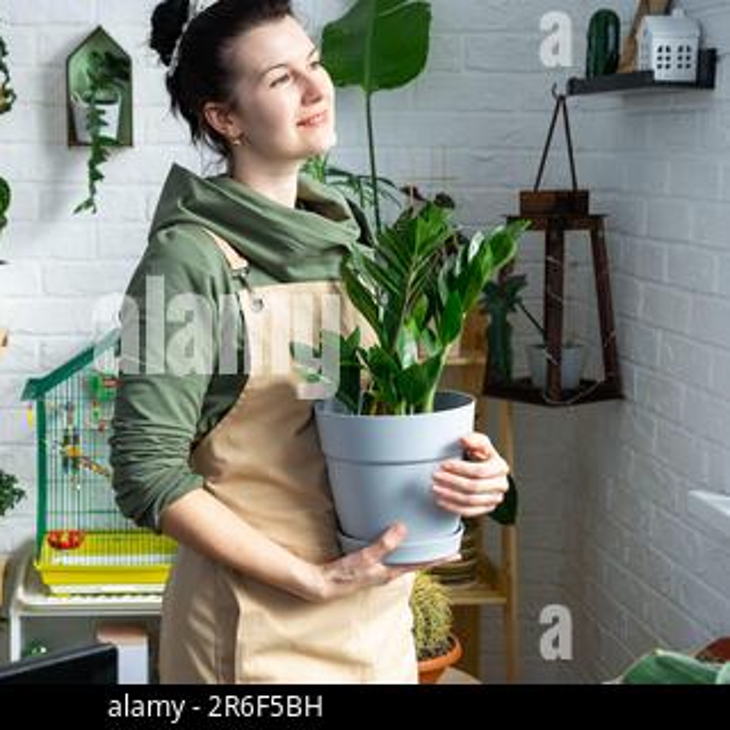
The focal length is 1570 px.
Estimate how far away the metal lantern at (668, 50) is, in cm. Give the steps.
Endpoints: (675, 9), (675, 83)
True span ≈ 13.7 cm
Span in pixels = 83 - 9 = 74 px
Depth = focal length * true span / span in pixels = 1570 * 13.7 / 74 = 290.7 cm
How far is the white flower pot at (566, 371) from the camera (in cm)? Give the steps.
Endpoints: (529, 365), (584, 365)
True span ≈ 11.9 cm
Span in pixels = 584 - 529 = 55 px
Depth = focal length * true span / span in pixels = 1570 * 11.9 / 55 = 339.7 cm
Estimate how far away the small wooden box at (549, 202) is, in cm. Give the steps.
Endpoints: (519, 202), (589, 202)
True span ≈ 14.9 cm
Span in pixels = 589 - 519 = 70 px
Depth = focal length * true span / span in pixels = 1570 * 14.9 / 70 = 334.2 cm
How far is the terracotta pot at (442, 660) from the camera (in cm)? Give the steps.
Endpoints: (418, 677), (461, 648)
True span ≈ 11.0 cm
Span in pixels = sqrt((461 - 418)^2 + (677 - 648)^2) = 52 px
Depth = focal length * true span / span in pixels = 1570 * 11.0 / 52 = 332.1 cm
